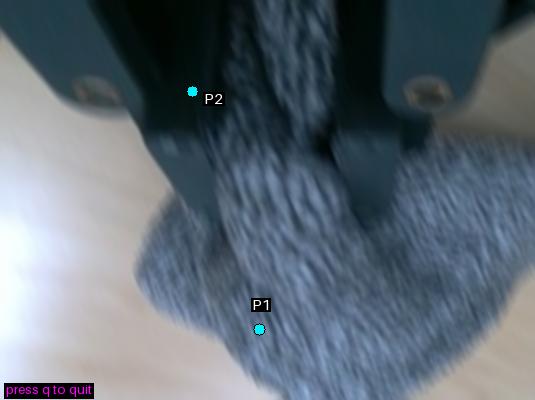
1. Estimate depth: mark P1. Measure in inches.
3.8 in
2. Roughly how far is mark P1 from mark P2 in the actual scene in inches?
1.7 in
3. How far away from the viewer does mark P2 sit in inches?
3.0 in
